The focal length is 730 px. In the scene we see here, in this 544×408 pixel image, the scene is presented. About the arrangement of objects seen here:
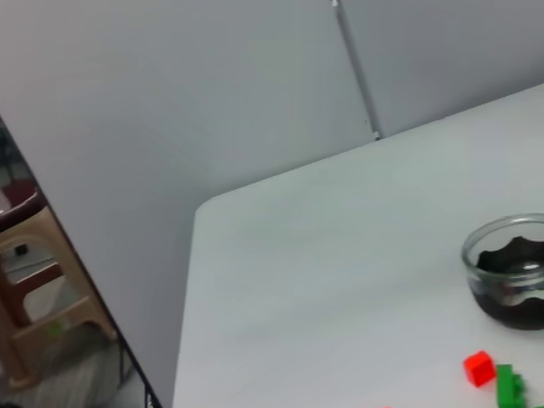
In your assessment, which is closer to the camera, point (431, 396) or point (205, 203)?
point (431, 396)

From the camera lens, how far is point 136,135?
0.83 m

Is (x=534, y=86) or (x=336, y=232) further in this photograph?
(x=534, y=86)

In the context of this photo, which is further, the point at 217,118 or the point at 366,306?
the point at 217,118

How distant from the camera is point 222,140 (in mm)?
833

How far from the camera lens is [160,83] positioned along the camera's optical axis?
799 mm

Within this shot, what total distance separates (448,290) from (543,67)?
37.9 cm

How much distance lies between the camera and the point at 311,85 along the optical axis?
31.69 inches

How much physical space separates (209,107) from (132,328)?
1.036 feet

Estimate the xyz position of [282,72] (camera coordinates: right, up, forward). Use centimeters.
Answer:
(1.1, 14.4, 79.6)

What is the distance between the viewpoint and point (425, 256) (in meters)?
0.60

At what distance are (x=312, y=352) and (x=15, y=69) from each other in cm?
46.4

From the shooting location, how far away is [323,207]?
73.8 centimetres

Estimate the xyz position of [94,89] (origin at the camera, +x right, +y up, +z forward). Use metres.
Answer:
(-0.192, 0.124, 0.801)

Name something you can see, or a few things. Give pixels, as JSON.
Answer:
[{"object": "teacup", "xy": [526, 270]}]

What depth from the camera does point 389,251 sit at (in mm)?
621

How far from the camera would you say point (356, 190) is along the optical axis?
74.5 centimetres

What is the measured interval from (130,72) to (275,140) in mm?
175
